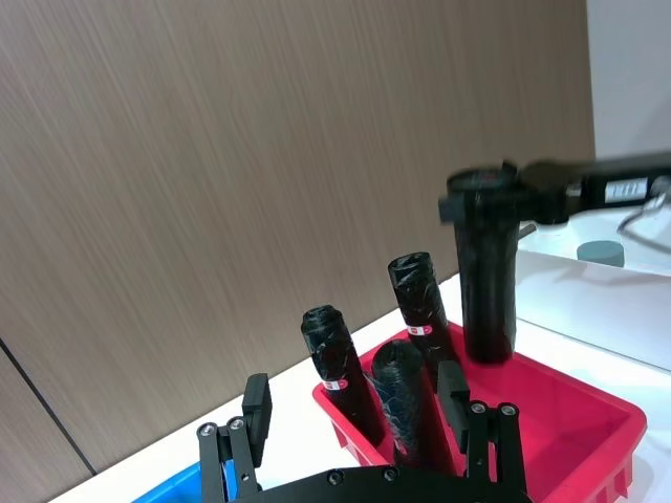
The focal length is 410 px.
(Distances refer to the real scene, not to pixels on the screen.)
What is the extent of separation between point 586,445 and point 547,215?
23.1 cm

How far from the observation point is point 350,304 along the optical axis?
64.3cm

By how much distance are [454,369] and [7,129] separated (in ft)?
1.599

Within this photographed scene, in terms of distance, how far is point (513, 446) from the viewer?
0.482 feet

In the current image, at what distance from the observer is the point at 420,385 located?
11.25 inches

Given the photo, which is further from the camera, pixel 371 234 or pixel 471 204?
pixel 371 234

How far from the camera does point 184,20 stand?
46.6 cm

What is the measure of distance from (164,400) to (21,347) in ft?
0.577

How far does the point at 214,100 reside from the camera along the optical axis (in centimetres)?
49.8

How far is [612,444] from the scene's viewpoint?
28.6cm

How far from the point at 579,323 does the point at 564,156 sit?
44.2cm

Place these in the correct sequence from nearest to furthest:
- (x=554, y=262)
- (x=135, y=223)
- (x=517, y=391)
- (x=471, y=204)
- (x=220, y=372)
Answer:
(x=471, y=204) < (x=517, y=391) < (x=554, y=262) < (x=135, y=223) < (x=220, y=372)

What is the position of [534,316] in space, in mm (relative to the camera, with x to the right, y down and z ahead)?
(254, 92, 530)

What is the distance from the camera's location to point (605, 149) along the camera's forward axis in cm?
80.4

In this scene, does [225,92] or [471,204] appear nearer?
[471,204]

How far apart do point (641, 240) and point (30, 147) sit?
0.748 meters

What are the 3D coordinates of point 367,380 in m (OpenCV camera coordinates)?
(0.031, 0.138, 0.422)

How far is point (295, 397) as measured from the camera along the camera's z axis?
0.553 m

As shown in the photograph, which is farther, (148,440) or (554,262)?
(148,440)

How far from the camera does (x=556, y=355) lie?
479 mm

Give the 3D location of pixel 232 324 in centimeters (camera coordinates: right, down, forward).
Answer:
(-14.3, 10.7, 56.3)

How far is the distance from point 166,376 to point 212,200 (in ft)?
0.782

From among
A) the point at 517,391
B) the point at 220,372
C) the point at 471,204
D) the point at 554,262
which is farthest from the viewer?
the point at 220,372
